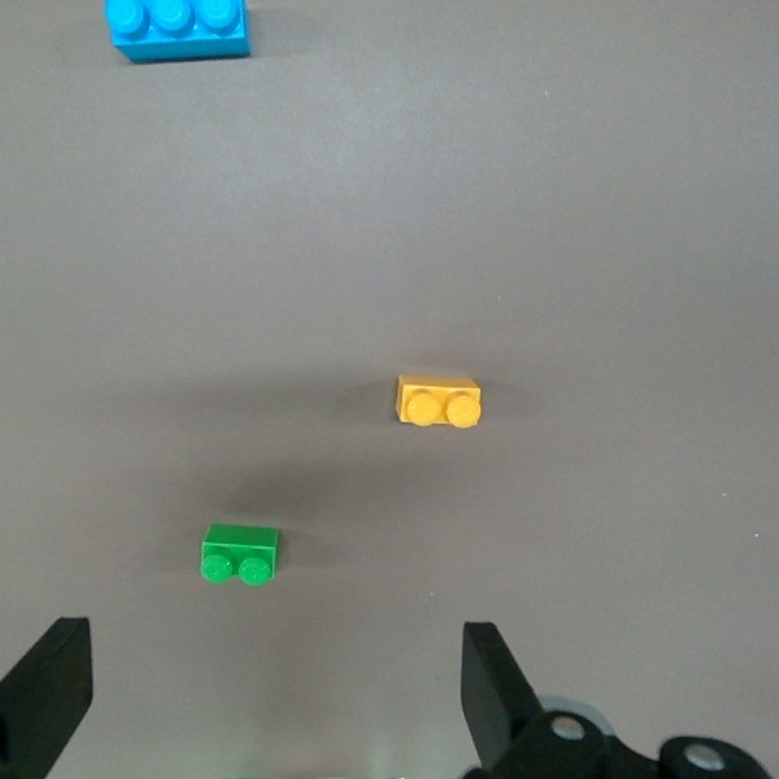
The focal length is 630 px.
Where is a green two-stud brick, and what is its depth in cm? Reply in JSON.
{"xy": [237, 557], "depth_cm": 53.1}
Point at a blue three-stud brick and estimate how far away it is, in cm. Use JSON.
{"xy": [177, 25], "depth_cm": 42.5}
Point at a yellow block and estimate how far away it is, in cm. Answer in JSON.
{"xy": [440, 401], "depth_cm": 49.2}
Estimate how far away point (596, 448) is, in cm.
54.8
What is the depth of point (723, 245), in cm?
50.6
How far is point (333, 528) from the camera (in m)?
0.565
